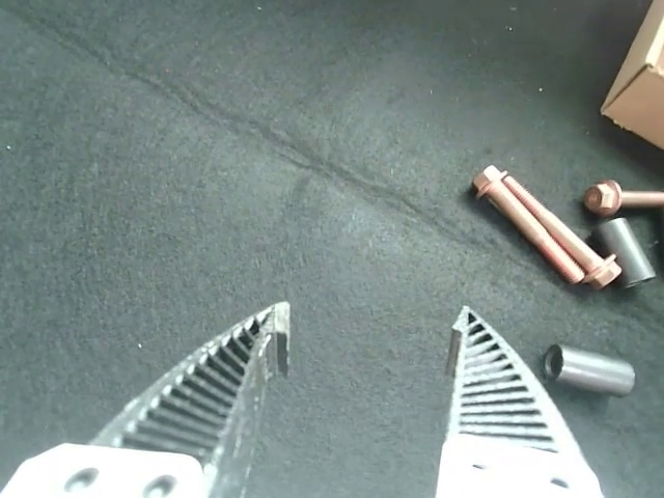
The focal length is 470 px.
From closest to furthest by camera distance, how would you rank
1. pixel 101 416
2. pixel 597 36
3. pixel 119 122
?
pixel 101 416
pixel 119 122
pixel 597 36

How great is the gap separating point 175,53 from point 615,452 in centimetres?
30.3

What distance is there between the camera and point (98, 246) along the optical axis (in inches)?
8.64

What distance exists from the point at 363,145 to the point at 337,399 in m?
0.135

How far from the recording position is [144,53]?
26.5 cm

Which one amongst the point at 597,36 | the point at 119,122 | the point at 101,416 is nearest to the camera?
the point at 101,416

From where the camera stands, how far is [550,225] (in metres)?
0.247

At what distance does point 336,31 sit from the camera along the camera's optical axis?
0.293 metres

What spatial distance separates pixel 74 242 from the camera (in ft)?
0.718

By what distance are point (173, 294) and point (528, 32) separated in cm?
28.1

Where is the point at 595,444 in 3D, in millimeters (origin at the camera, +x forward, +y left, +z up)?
(217, -126, -93)

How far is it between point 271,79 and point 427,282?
14.4cm

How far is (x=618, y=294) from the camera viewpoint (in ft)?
0.818

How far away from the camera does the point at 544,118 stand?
29.0 centimetres

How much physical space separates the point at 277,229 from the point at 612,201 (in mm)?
181

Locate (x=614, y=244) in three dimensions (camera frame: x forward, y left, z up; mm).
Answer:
(248, -153, -1)

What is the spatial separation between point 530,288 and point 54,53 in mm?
281

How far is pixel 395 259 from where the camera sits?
0.778ft

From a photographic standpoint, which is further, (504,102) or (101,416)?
(504,102)

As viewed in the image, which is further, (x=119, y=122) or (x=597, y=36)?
(x=597, y=36)

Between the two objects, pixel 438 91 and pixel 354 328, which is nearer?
pixel 354 328

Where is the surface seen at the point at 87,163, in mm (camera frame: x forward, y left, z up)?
(235, 116, 39)

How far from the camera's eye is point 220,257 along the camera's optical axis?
22.5cm
